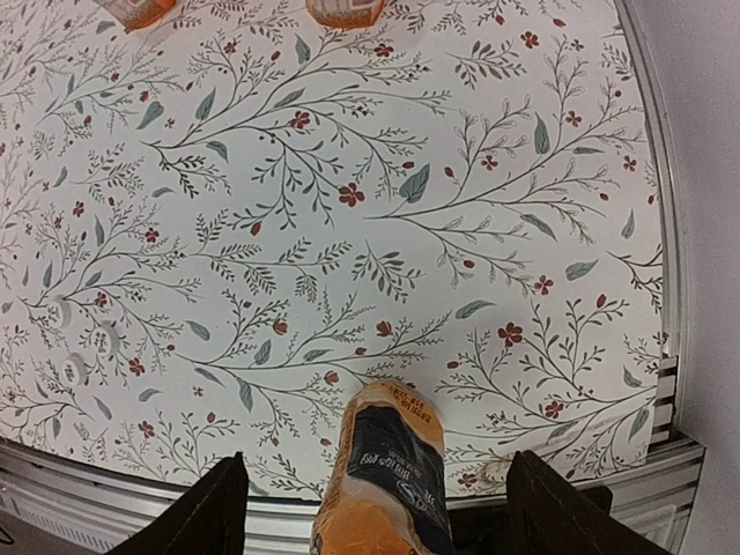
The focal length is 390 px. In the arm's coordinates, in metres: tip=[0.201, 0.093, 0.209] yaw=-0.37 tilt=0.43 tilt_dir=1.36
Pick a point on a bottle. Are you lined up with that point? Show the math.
Bottle: at (345, 14)
Going straight down, the gripper lands at: (395, 339)
Offset right in the picture: about -0.028 m
Offset up in the picture: about 0.247 m
Picture right, in the arm's axes = (cos(yaw), sin(yaw)) = (cos(-0.37), sin(-0.37)) = (0.932, -0.362)
Picture up, in the arm's axes = (-sin(yaw), cos(yaw)) = (0.362, 0.932)
Move = offset right * picture right + offset up * picture up = -0.028 * (0.932, -0.362) + 0.247 * (0.362, 0.932) = (0.063, 0.240) m
New position = tip + move = (0.201, 0.093) + (0.063, 0.240) = (0.264, 0.333) m
Length of the move = sqrt(0.063^2 + 0.240^2) = 0.248 m
Lined up (within 0.02 m)? 0.248 >= 0.02, so no
